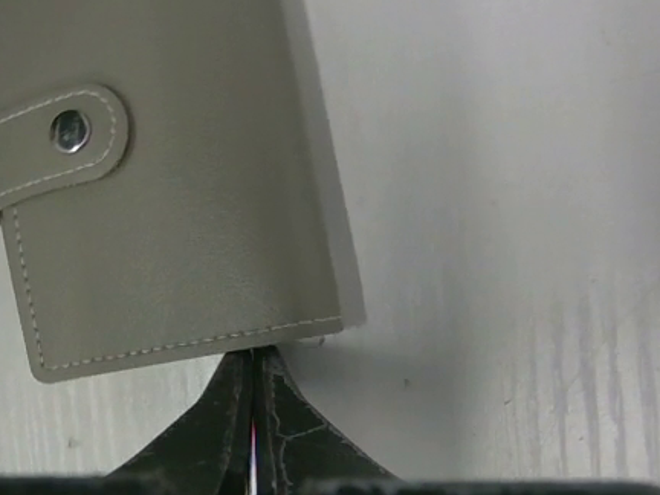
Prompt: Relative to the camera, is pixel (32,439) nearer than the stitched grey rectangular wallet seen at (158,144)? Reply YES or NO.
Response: NO

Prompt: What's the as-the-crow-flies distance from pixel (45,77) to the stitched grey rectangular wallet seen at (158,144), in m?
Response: ~0.029 m

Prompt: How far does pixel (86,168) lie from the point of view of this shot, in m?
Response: ~0.133 m

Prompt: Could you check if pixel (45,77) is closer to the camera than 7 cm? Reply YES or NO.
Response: NO

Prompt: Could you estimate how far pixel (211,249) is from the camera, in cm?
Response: ~13.1 cm

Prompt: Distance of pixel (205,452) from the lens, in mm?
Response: ~83 mm

